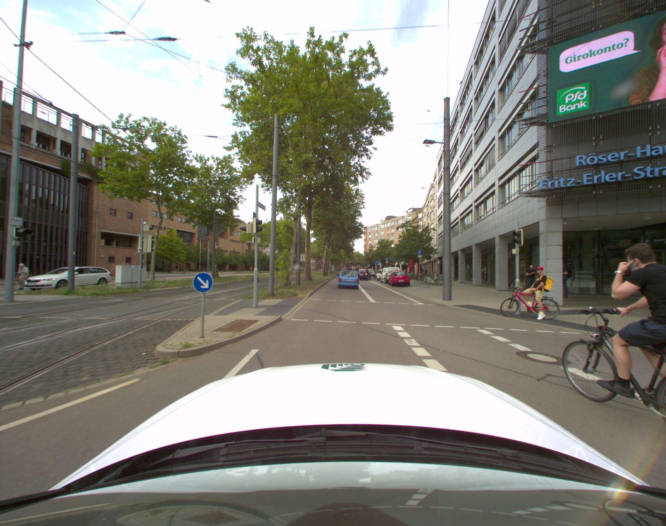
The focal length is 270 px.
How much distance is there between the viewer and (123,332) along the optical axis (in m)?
6.74

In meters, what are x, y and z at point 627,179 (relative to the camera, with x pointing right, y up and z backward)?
(10.84, 3.01, -9.49)

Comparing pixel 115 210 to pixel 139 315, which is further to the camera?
pixel 115 210

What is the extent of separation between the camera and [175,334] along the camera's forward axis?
641cm

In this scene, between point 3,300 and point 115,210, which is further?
point 115,210

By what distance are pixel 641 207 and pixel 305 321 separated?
13889mm

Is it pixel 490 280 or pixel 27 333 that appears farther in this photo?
pixel 490 280

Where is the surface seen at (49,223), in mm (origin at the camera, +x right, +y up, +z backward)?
(-30993, 4254, -29981)

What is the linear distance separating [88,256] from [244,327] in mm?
41940

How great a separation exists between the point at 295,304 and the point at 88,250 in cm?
3954

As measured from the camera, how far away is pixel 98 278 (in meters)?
19.5

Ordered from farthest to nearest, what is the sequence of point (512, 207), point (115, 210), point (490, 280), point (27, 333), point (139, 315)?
point (115, 210) → point (490, 280) → point (512, 207) → point (139, 315) → point (27, 333)

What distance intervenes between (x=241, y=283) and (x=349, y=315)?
70.1 ft

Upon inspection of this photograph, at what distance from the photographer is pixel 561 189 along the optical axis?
10.9 m

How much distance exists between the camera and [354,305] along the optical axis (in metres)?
11.4

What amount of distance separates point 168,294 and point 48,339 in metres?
10.6

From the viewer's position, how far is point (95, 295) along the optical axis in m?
13.9

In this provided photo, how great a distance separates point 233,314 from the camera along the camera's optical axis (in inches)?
348

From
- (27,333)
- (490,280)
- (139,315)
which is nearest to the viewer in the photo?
(27,333)

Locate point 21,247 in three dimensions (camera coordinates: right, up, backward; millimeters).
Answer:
(-30946, 1531, -27337)

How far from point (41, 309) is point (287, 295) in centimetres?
921

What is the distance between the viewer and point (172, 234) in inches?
2285

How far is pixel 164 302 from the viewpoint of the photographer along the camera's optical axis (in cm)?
1235
